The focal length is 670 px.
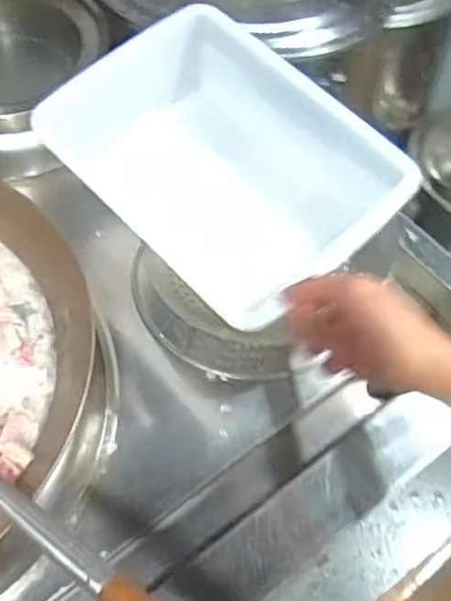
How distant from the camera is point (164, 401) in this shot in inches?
30.81

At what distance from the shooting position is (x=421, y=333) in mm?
457

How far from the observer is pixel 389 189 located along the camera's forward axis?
2.476 ft

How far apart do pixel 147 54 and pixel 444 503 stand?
1217 millimetres

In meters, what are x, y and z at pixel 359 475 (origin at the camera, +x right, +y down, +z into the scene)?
(0.134, 0.176, 0.689)

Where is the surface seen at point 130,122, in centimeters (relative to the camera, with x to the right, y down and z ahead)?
(-11.9, -22.4, 83.3)

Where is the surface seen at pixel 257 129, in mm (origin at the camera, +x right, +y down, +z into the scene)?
(40, -215, 845)

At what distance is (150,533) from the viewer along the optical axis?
703 millimetres

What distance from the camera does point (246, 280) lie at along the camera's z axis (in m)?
0.688

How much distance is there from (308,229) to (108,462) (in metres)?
0.347

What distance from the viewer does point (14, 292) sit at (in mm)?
707

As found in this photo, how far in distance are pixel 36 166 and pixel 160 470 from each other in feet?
1.759

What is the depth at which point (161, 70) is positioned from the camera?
846 millimetres

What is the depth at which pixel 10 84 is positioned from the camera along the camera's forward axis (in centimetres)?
104.8

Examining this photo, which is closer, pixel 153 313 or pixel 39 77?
pixel 153 313

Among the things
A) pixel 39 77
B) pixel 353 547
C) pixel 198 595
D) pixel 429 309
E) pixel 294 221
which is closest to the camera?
pixel 198 595

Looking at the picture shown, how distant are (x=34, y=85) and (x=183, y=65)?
0.327 meters

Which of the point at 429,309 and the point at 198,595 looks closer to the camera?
the point at 198,595

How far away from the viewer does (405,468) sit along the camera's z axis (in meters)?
1.580

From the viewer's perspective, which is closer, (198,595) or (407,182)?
(198,595)

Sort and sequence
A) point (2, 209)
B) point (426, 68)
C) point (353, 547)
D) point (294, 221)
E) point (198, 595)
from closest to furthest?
point (198, 595), point (2, 209), point (294, 221), point (426, 68), point (353, 547)

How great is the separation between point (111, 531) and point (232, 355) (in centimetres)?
24.7

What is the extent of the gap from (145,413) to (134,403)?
0.060 ft
